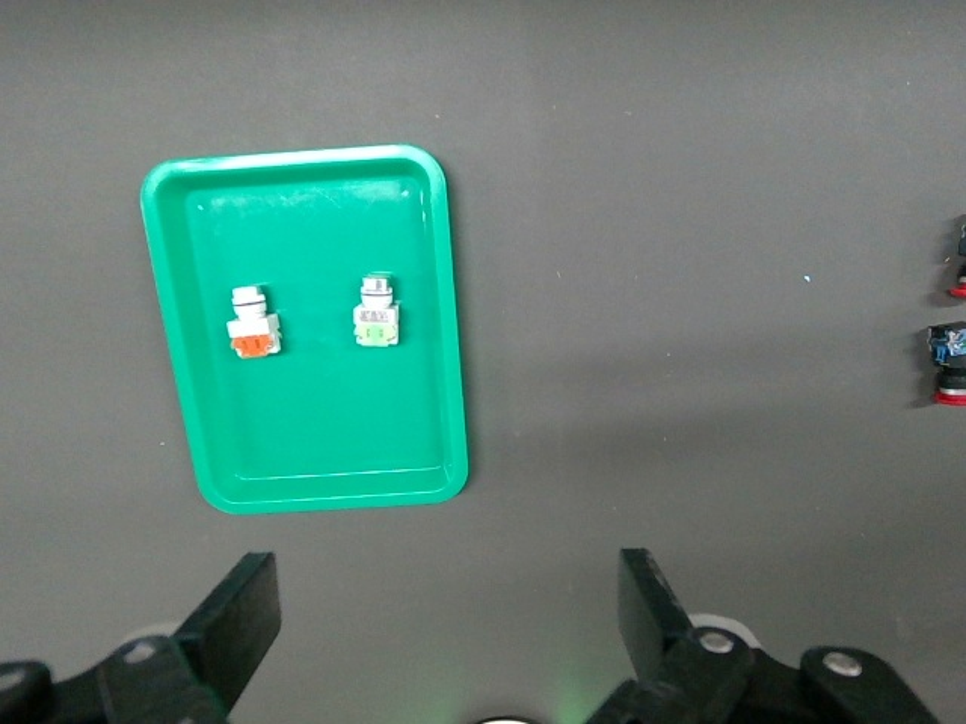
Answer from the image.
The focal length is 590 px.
The forward distance from the fingertips along the gripper's axis to the green tray at pixel (326, 423) is 414 mm.
With respect to the fingers, the green tray at pixel (326, 423) is located on the left.
